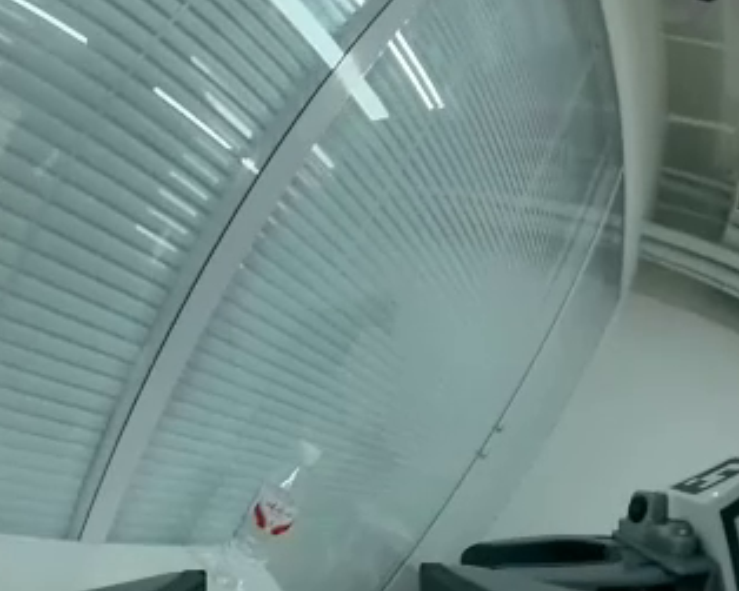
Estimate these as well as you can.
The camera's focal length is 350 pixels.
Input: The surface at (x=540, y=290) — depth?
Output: ~110.2 centimeters
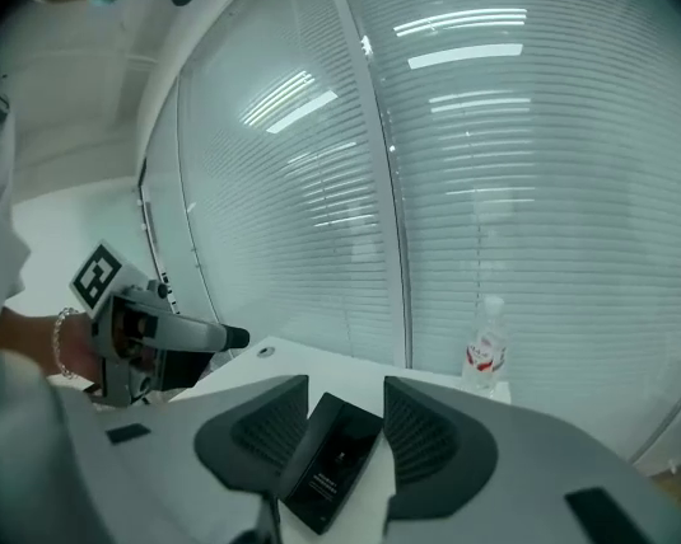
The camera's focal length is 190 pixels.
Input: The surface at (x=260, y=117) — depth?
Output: ~52.0 centimeters
